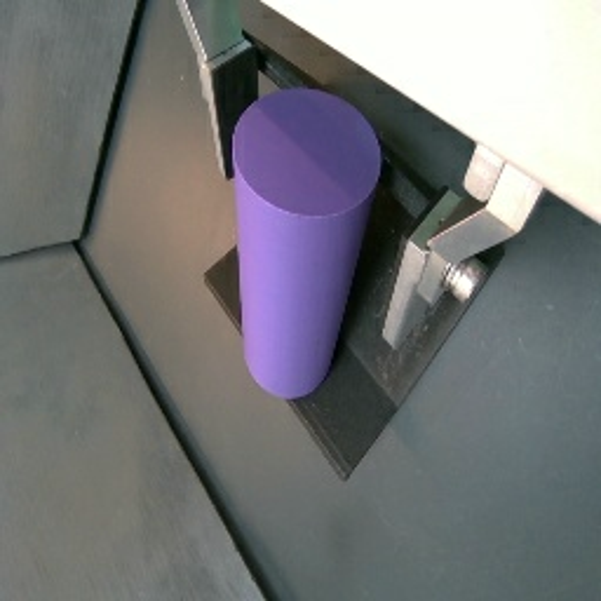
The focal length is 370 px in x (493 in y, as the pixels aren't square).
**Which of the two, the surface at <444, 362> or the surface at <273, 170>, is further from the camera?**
the surface at <444, 362>

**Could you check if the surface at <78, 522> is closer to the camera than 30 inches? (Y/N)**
Y

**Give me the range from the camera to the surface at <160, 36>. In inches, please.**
10.9 inches

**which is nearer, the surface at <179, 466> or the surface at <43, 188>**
the surface at <179, 466>

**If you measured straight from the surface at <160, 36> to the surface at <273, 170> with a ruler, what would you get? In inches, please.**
8.8 inches

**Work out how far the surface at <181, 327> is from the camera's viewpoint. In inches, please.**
11.5 inches

